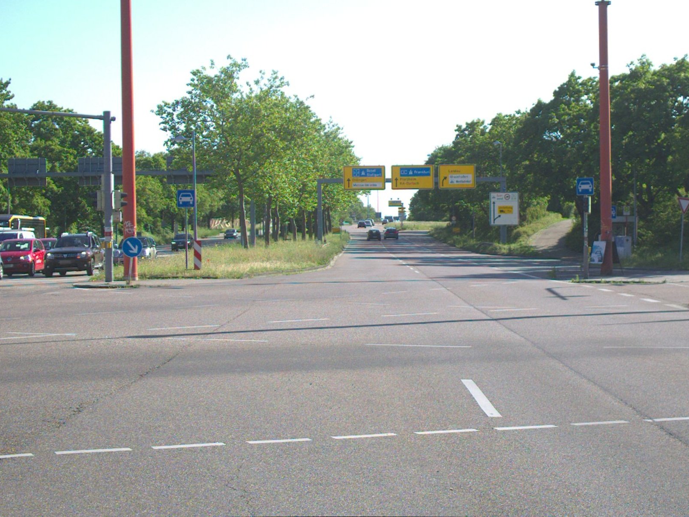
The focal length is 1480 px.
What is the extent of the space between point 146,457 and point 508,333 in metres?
12.7

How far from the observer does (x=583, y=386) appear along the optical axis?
15128 mm

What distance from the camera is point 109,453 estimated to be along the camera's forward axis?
10622 mm

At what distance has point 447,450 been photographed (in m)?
10.8

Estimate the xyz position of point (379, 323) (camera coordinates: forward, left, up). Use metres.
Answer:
(25.25, -0.59, -1.11)

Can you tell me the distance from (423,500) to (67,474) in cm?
245

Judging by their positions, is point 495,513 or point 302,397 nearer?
point 495,513

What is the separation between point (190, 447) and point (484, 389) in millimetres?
4657

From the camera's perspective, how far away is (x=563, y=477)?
9.64m

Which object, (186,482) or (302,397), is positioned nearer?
(186,482)

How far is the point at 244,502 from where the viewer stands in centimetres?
869

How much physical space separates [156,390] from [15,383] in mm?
1700

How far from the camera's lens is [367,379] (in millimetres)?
15673

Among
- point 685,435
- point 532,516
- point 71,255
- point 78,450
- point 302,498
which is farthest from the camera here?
point 71,255

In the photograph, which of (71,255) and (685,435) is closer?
(685,435)

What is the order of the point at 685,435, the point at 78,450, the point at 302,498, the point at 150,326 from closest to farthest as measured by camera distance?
1. the point at 302,498
2. the point at 78,450
3. the point at 685,435
4. the point at 150,326

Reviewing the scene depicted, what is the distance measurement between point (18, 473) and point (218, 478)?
1.32 meters

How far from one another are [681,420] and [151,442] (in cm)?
453

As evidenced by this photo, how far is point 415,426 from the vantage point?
1201 centimetres

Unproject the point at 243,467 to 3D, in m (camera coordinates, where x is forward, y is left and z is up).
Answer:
(10.02, 0.69, -1.41)

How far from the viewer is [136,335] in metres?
22.1

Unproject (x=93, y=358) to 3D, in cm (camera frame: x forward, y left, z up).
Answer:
(1815, 309, -122)

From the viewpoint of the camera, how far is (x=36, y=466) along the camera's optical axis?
995 cm
